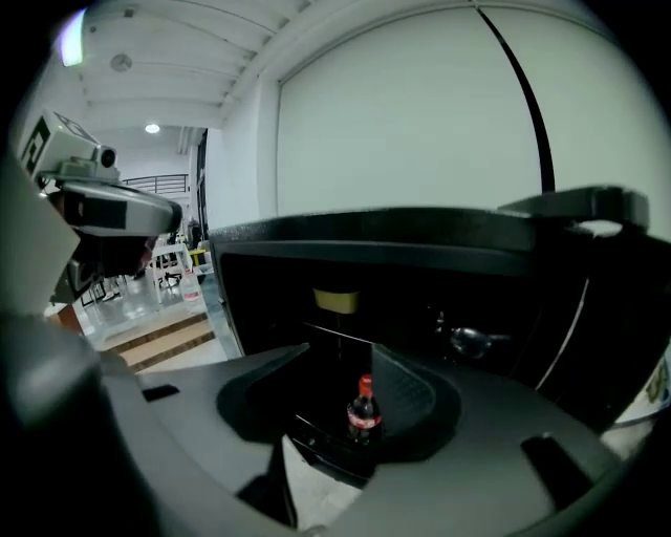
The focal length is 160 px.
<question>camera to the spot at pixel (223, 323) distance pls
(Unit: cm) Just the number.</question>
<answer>106.7</answer>
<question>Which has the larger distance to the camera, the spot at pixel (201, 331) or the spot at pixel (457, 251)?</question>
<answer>spot at pixel (201, 331)</answer>
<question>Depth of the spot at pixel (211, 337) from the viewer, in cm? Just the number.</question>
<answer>139.1</answer>
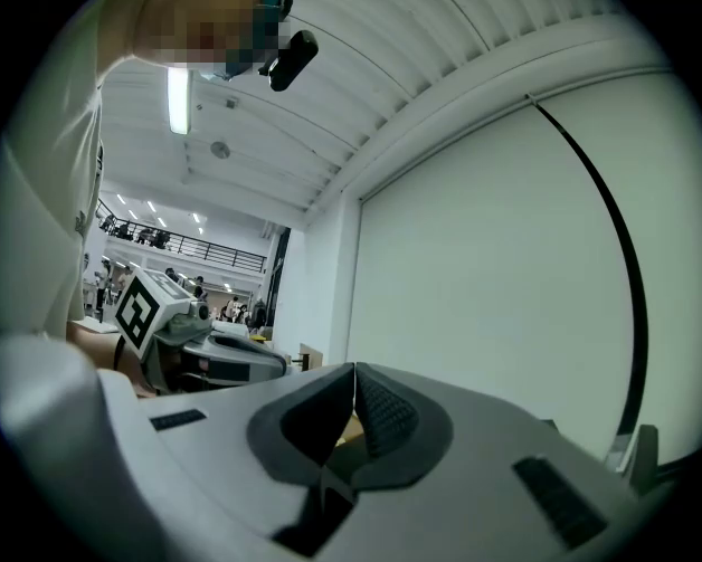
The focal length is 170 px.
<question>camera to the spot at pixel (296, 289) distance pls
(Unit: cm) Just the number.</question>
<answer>240.3</answer>
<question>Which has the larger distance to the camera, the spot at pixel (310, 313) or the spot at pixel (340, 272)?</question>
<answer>spot at pixel (310, 313)</answer>
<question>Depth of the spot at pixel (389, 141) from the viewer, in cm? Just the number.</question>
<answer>119.1</answer>
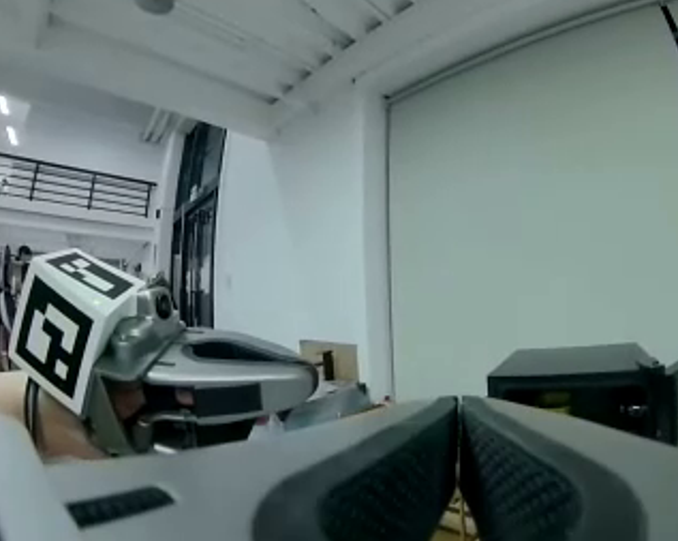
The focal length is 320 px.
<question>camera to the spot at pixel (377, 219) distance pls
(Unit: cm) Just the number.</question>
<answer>197.5</answer>
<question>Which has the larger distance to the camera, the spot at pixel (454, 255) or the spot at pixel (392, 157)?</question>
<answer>spot at pixel (392, 157)</answer>
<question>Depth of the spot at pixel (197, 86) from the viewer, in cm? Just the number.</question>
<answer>239.6</answer>
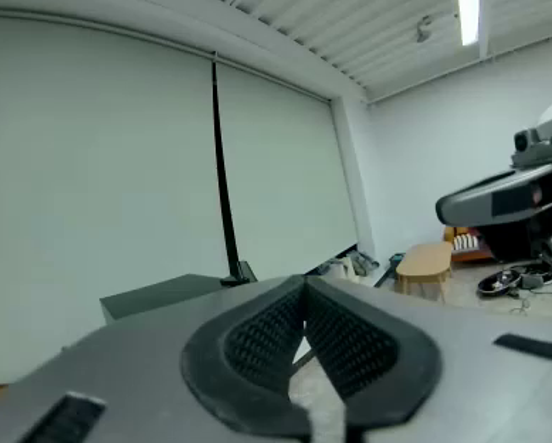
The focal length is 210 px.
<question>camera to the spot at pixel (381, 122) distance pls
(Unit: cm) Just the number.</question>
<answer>292.1</answer>
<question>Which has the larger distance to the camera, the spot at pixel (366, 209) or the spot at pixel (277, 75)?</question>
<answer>spot at pixel (366, 209)</answer>
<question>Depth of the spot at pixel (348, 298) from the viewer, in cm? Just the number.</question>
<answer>8.6</answer>
